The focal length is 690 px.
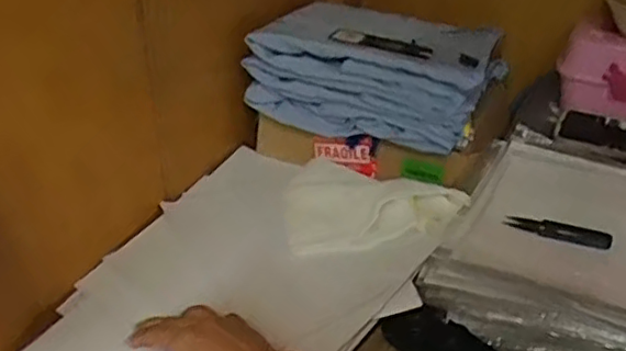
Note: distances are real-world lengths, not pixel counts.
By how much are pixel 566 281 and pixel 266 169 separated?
37.8 cm

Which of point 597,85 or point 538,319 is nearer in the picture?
point 538,319

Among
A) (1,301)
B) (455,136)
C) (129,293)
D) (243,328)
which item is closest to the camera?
(243,328)

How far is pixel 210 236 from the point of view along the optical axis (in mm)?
721

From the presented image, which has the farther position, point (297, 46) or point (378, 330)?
point (297, 46)

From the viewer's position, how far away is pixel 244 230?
718mm

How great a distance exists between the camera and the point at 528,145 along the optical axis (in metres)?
0.764

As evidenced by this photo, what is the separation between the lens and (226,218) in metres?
0.742

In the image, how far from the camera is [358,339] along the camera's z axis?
1.967ft

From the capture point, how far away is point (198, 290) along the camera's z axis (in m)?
0.655

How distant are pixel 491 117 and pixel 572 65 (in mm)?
121

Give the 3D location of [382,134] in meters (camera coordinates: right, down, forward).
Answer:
(0.078, -0.046, 0.771)

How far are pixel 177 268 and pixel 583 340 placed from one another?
0.381 m

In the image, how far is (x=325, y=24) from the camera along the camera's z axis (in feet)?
2.790

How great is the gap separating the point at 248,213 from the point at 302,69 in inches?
6.89

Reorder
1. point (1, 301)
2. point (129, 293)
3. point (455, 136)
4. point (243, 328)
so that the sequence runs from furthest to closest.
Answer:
1. point (455, 136)
2. point (129, 293)
3. point (1, 301)
4. point (243, 328)

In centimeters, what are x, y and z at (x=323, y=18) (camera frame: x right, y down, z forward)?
(1.3, -19.9, 86.4)

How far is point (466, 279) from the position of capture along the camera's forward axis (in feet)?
1.986

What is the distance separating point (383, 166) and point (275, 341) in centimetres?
27.7

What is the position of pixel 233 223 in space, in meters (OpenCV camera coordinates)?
(-0.084, 0.051, 0.734)

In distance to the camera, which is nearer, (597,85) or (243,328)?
(243,328)

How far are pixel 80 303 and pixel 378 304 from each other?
0.891ft

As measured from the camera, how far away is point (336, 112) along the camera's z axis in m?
0.789
